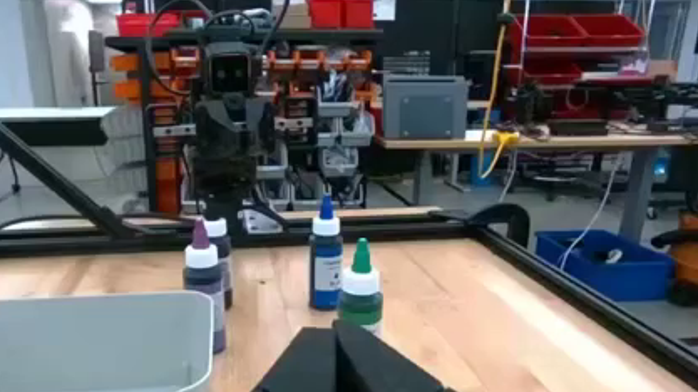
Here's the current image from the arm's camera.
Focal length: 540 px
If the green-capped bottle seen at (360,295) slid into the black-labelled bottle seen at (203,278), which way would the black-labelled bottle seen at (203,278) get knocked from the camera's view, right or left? Left.
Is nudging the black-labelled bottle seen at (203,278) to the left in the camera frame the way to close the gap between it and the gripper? No.
